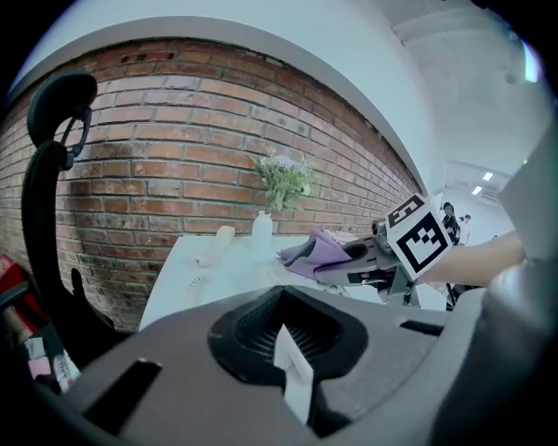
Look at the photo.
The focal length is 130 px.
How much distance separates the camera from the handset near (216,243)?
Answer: 36.6 centimetres
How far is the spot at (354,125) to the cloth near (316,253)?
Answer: 74.7 centimetres
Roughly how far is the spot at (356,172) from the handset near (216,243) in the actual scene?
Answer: 76.3 centimetres
